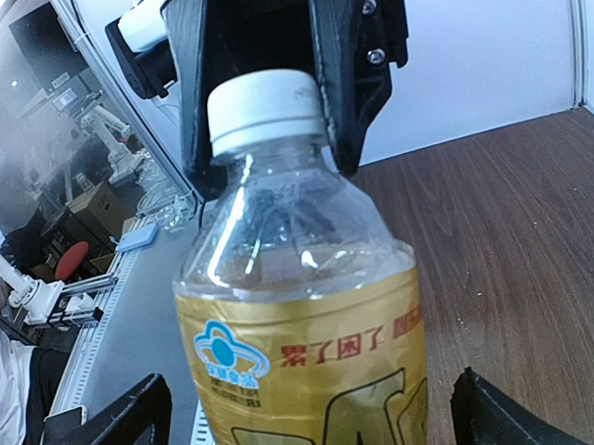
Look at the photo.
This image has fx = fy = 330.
depth to the spot at (374, 160) = 29 in
the spot at (476, 96) to the spot at (201, 358) dist = 29 in
the spot at (540, 326) observed depth = 12 in
measured depth of the spot at (201, 358) = 3 in
range to the spot at (479, 127) = 25 in
